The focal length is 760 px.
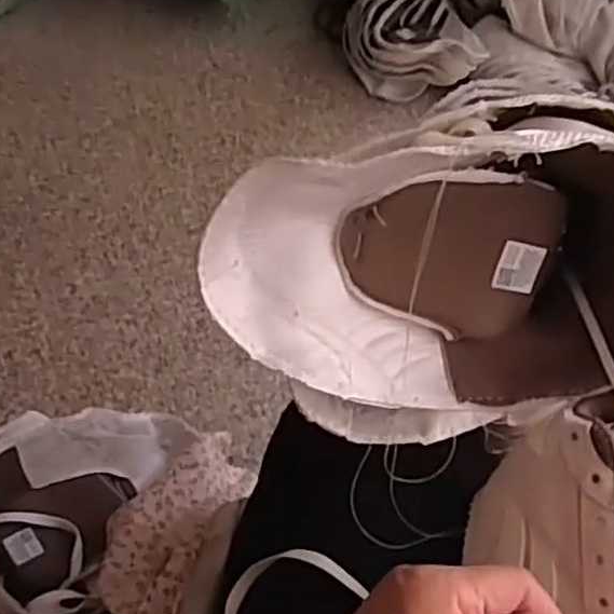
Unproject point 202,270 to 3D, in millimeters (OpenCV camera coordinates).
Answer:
(-43, -15, 315)

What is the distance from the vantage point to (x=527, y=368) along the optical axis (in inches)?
16.18

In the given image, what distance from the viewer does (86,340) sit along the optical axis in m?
0.975

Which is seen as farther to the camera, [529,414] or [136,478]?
[136,478]

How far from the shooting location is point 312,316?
1.161 feet

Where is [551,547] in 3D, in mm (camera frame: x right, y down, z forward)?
(113, 112, 348)

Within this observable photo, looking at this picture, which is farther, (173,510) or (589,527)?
(173,510)

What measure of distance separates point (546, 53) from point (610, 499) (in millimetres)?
960

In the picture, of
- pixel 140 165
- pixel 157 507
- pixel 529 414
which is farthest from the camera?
pixel 140 165

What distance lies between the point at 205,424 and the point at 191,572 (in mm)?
400

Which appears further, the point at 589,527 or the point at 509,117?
the point at 509,117

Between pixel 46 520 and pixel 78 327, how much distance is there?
0.400 m

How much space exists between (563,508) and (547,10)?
3.154 feet

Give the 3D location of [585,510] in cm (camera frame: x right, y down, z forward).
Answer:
(12.6, 9.3, 34.2)

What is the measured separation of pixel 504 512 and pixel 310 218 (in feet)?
0.567

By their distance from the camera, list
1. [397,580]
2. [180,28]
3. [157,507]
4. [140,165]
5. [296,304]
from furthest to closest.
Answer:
1. [180,28]
2. [140,165]
3. [157,507]
4. [296,304]
5. [397,580]

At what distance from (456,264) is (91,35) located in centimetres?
116.7

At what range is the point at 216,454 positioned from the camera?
2.299 feet

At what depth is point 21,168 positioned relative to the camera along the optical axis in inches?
45.68

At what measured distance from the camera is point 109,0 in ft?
4.668

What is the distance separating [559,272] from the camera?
0.449 metres

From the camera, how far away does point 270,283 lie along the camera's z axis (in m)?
0.348

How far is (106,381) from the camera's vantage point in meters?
0.939
